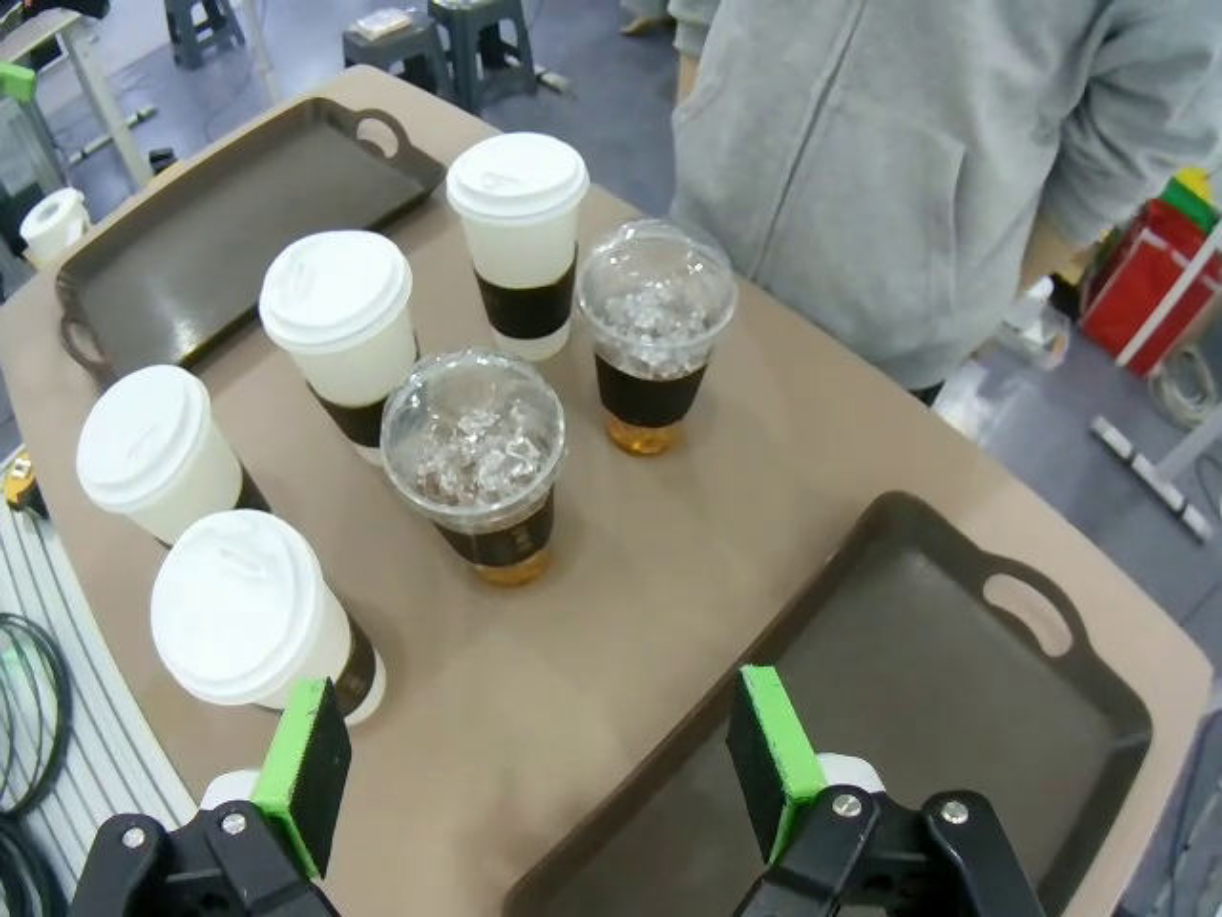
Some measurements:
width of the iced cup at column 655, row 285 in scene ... 78 mm.
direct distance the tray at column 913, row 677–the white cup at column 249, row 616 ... 395 mm.
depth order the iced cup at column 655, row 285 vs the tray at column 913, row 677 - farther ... The tray.
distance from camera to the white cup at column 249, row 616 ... 263 mm.
